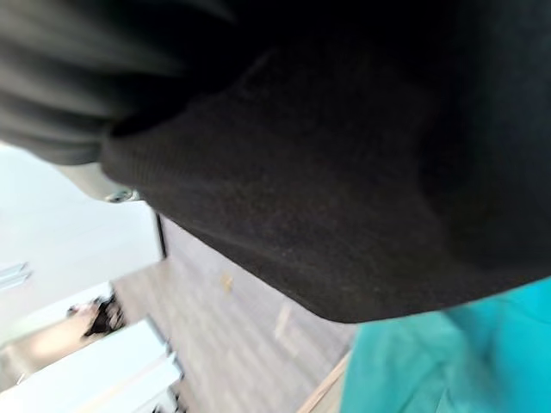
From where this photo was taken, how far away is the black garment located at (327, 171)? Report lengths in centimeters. 5.7 cm
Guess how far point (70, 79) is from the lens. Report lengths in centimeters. 5.3 cm
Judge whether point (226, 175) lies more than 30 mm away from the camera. yes
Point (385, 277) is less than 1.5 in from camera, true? no
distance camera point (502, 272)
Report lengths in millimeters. 62 mm
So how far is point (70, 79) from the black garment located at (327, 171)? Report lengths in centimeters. 5.7 cm
